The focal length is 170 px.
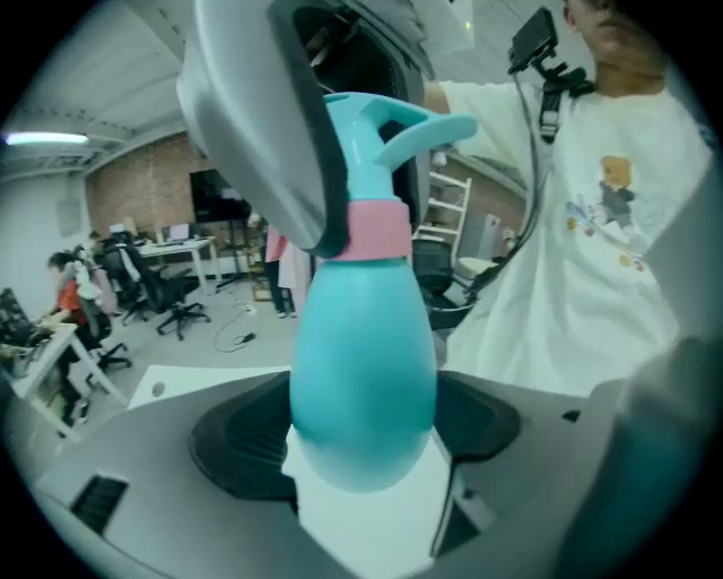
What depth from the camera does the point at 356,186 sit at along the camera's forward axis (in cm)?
5.0

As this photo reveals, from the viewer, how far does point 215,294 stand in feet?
6.79

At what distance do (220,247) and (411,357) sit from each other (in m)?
3.29

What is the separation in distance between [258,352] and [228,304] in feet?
3.37

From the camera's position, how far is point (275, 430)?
2.05 inches

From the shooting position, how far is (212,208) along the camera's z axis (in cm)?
181.6

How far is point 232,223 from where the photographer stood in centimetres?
209.1

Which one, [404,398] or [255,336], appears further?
[255,336]

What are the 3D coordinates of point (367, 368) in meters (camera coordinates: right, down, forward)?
(0.002, 0.024, 0.048)

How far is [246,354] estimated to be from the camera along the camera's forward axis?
134.7 cm

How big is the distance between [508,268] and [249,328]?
2078mm

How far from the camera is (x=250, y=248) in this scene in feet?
6.95

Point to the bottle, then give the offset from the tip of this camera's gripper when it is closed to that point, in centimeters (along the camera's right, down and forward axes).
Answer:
(364,386), offset (-0.7, -2.4, -6.2)

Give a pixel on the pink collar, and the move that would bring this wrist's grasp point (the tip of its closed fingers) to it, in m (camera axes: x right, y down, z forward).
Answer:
(367, 232), offset (-0.006, -0.069, -0.064)

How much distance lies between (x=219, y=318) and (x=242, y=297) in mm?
474

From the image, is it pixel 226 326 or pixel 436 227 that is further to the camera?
pixel 436 227

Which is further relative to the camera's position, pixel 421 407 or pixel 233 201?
pixel 233 201

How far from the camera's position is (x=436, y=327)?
129.3cm

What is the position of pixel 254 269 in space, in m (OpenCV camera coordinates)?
(-1.429, -0.261, 2.085)
